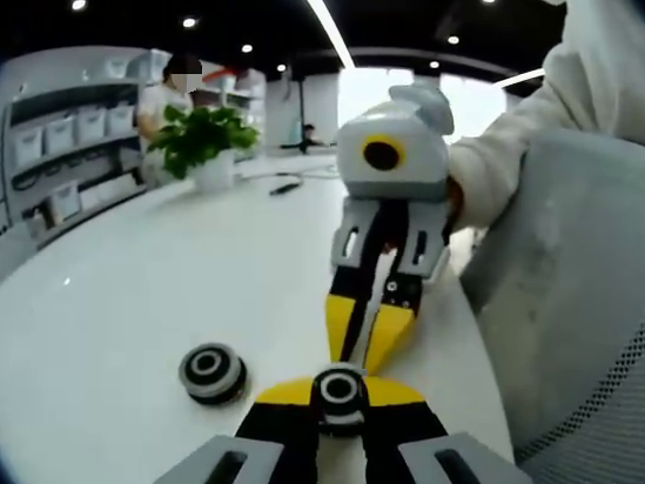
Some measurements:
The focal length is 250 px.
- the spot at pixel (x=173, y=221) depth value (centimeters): 48.1
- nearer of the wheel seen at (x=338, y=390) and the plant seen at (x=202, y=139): wheel
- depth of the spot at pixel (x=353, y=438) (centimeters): 10.0
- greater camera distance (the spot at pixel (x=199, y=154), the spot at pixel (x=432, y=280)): spot at pixel (x=199, y=154)
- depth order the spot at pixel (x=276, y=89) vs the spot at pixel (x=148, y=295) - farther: spot at pixel (x=276, y=89)
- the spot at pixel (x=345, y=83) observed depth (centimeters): 459.3
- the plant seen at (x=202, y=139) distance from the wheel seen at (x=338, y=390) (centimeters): 72.6
